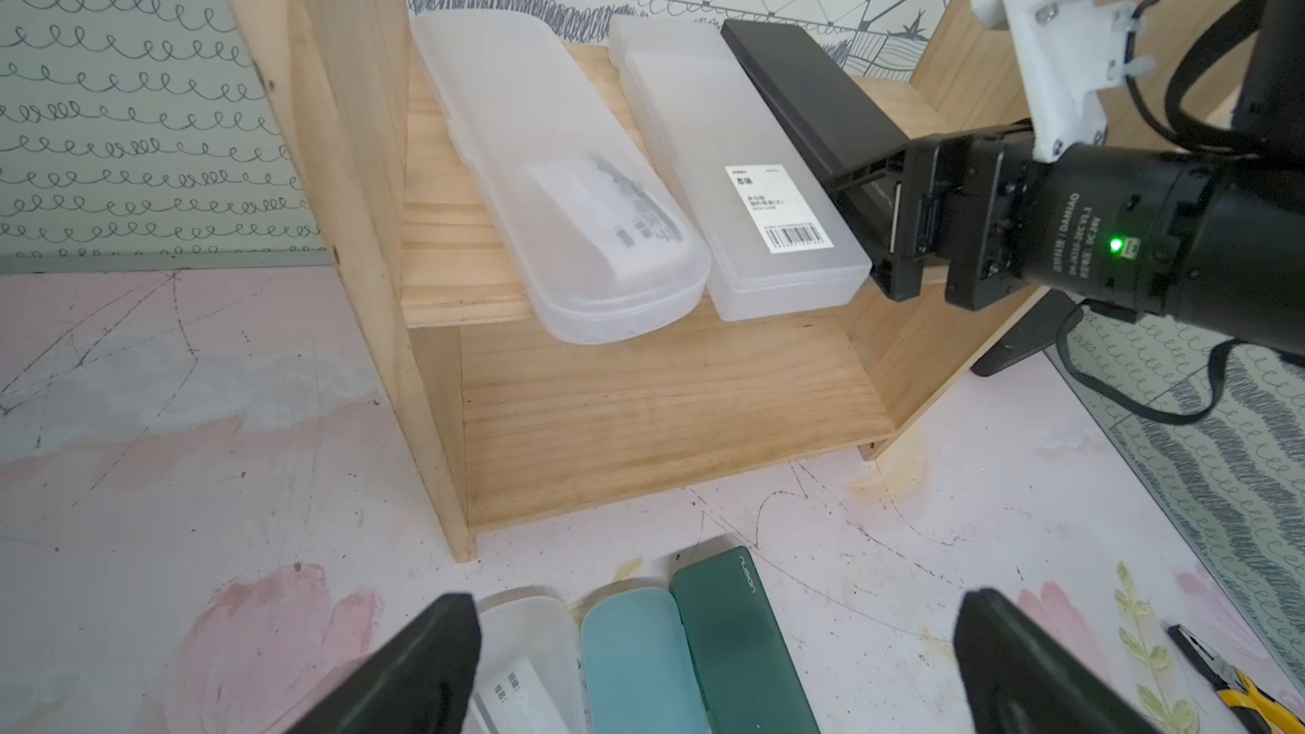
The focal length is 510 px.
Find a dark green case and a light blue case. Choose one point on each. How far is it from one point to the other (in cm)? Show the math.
Dark green case: at (760, 714), depth ≈ 36.0 cm
Light blue case: at (648, 717), depth ≈ 35.1 cm
Gap in the image plane ≈ 7.8 cm
Depth gap = 36.0 − 35.1 = 0.9 cm
Straight-line distance = √(gap in the image plane² + depth gap²) = √(7.8² + 0.9²) = 7.9 cm
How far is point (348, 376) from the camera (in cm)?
45.2
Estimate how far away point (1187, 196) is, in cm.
16.5
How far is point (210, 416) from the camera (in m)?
0.405
